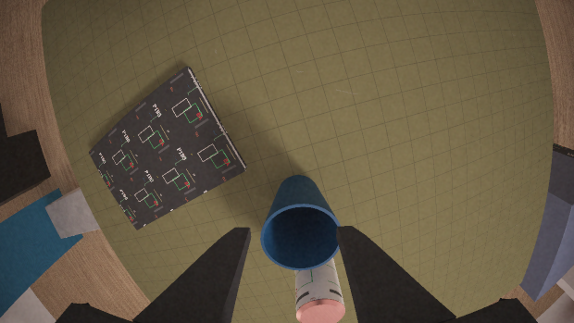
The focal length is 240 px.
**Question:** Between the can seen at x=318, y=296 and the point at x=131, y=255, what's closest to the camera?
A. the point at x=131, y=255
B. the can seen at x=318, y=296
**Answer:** B

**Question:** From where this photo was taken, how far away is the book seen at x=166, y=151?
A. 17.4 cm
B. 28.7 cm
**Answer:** B

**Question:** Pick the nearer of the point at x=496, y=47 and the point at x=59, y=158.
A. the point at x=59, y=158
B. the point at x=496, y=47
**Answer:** B

